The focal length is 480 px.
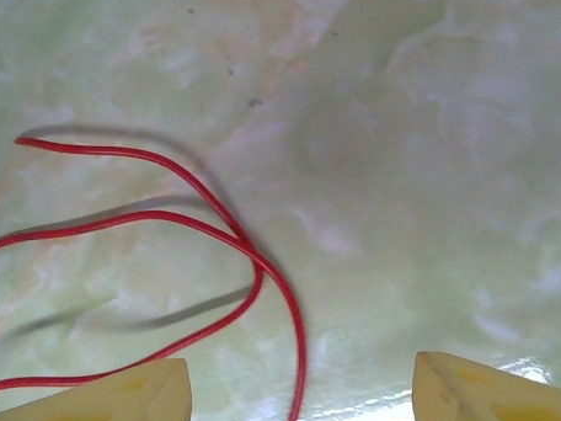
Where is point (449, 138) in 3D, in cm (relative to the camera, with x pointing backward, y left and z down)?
(-16.2, -5.8, -2.5)

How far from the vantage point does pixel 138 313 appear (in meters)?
0.18

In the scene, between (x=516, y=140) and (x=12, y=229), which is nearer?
(x=516, y=140)

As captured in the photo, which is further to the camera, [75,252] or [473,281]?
[75,252]

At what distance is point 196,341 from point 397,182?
8.9cm

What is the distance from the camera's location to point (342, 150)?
0.17 metres

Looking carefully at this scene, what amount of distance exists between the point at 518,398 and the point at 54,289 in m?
0.17

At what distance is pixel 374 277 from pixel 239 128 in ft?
0.23

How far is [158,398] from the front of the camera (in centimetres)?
7.8

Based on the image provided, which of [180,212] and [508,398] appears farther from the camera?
[180,212]

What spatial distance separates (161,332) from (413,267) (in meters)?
0.10

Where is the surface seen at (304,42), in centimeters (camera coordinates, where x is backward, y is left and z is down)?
(-16.8, -0.9, -6.0)

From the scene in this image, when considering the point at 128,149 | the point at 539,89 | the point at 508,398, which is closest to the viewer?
the point at 508,398

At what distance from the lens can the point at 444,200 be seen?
164 mm

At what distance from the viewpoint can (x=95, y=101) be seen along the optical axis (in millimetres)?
181

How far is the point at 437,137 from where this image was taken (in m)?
0.16

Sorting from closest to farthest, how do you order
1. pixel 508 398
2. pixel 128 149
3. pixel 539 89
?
pixel 508 398 → pixel 539 89 → pixel 128 149

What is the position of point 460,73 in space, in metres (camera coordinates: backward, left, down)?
(-0.161, -0.062, -0.047)

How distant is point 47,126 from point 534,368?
0.647 ft

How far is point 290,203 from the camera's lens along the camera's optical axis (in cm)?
17.2

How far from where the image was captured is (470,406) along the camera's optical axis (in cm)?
6.9

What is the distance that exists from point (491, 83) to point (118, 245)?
0.15 m

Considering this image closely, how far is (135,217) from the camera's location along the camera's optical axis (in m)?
0.18
